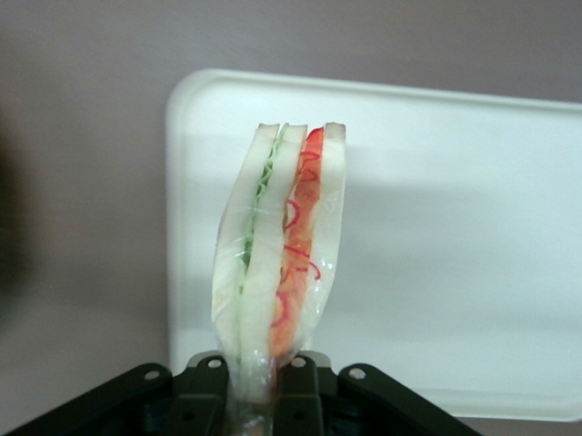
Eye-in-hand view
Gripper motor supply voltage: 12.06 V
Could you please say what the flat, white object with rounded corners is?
A white tray.
Depth estimate for the surface at (116, 407), please. Roughly is fine.
~10 centimeters
distance from camera to the surface at (286, 406)? Roughly is fine.
~9 centimeters
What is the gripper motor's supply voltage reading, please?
The gripper motor's supply voltage reads 12.06 V.
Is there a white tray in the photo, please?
Yes, there is.
Tell me the distance between the camera and the sandwich at (280, 263). Roughly is fine.
~14 centimeters
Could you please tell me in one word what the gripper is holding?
Sandwich
